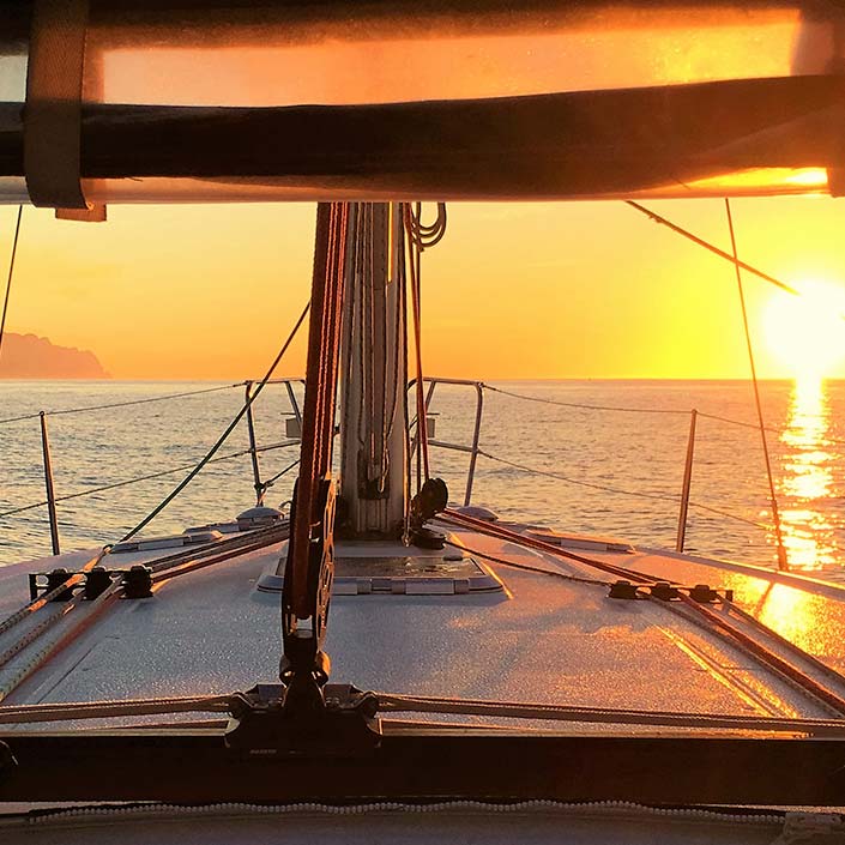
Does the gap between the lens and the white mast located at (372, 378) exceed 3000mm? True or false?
True.
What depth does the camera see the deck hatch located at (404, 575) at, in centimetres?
375.2cm.
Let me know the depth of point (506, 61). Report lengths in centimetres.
235.9cm.
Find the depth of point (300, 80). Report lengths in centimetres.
236.0cm.
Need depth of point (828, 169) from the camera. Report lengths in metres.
2.377m.
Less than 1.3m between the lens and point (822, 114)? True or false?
False.
